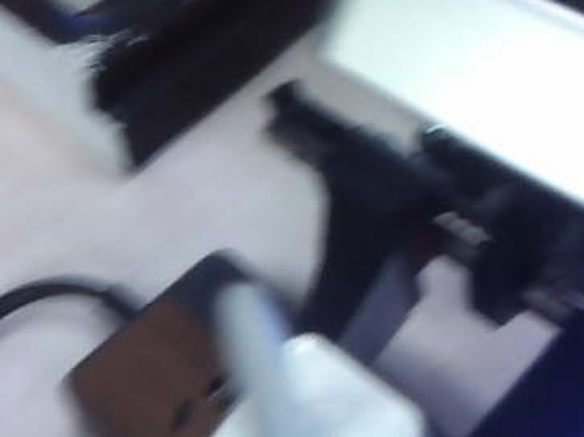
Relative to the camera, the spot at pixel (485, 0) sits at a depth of 5.4 in.
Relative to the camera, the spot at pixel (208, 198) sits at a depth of 11.9 in.
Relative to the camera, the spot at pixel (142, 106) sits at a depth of 11.3 in.
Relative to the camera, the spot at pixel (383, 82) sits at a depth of 5.9 in.
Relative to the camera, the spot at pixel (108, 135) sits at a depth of 11.4 in.
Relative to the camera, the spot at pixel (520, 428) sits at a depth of 7.1 in.
